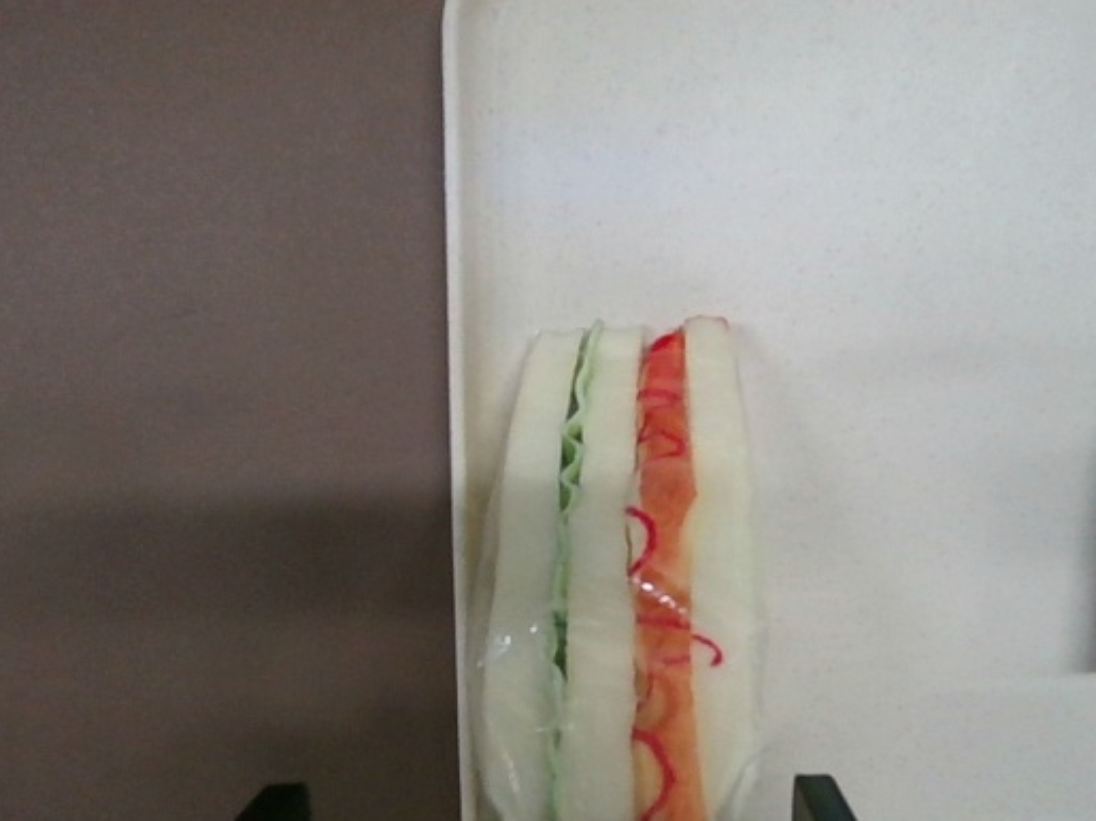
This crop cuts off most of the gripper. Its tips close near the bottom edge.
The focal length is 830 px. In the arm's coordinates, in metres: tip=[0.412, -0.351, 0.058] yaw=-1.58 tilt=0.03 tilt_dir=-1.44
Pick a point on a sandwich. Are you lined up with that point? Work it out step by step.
Sandwich: at (622, 700)
Spot straight below the gripper: (597, 783)
Error right in the picture ≈ 0.006 m
Error up in the picture ≈ 0.025 m
Picture right, in the arm's axes = (cos(yaw), sin(yaw)) = (cos(-1.58), sin(-1.58)) = (-0.009, -1.000)
Picture up, in the arm's axes = (-sin(yaw), cos(yaw)) = (1.000, -0.009)
Move = error right × picture right + error up × picture up = 0.006 × (-0.009, -1.000) + 0.025 × (1.000, -0.009) = (0.025, -0.006) m
Goal = tip + move = (0.412, -0.351) + (0.025, -0.006) = (0.437, -0.357) m
Distance to move = √(0.025² + (-0.006)²) = 0.026 m
Lined up (within 0.02 m)? 0.026 ≥ 0.02, so no
